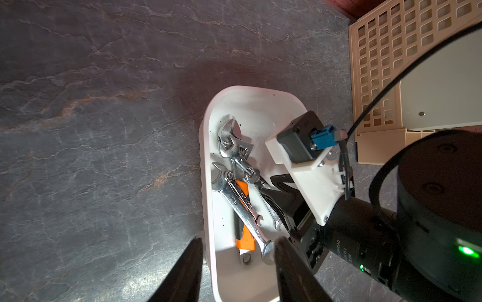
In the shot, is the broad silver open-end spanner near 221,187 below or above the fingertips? above
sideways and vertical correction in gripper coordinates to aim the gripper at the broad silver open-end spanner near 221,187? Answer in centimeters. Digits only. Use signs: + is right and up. [-2.3, -5.8]
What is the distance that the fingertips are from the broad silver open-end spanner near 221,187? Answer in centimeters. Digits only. 13.6
